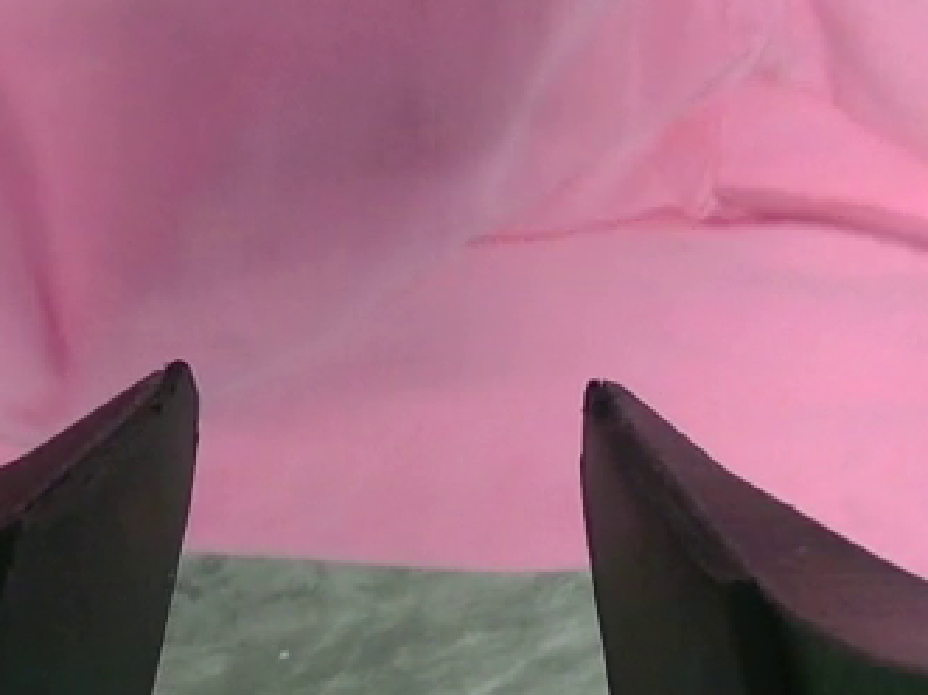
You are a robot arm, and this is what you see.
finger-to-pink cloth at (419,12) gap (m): 0.096
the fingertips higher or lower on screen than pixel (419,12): lower
